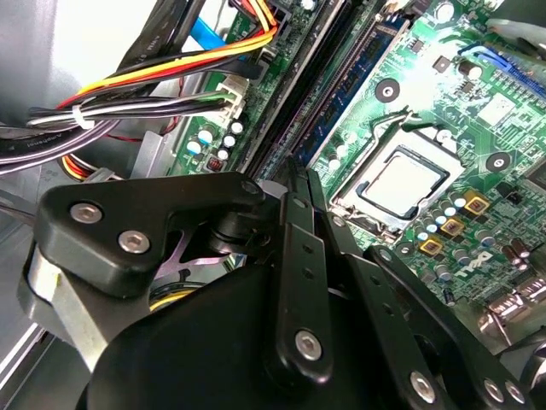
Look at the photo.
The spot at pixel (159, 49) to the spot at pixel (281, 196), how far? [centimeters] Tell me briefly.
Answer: About 7 centimetres, straight-line.
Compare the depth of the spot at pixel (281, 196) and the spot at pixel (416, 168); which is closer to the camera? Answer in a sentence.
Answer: The spot at pixel (281, 196) is nearer the lens.
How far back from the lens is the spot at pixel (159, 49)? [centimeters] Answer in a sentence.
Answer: The camera is 12 centimetres from the spot at pixel (159, 49).
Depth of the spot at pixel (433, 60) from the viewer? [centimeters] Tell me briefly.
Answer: Roughly 16 centimetres from the viewpoint.
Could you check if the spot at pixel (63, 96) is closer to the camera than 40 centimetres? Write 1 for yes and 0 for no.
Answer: 1
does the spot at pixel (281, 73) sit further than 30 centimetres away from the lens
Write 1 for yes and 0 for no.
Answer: 0
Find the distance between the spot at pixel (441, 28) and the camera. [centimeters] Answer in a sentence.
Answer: The camera is 15 centimetres from the spot at pixel (441, 28).
